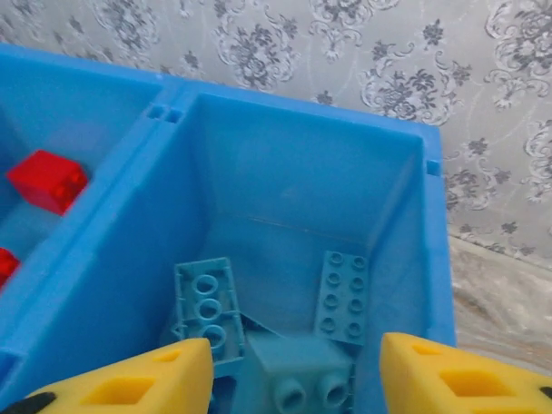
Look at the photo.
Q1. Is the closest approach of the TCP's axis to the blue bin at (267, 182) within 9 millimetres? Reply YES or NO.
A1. NO

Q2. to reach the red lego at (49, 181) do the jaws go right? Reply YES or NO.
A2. NO

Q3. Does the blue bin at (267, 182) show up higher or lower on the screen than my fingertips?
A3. higher

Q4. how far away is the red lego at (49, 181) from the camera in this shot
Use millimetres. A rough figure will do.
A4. approx. 256 millimetres

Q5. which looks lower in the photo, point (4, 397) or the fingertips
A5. point (4, 397)

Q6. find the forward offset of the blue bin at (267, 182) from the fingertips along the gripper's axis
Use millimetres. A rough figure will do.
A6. approx. 164 millimetres

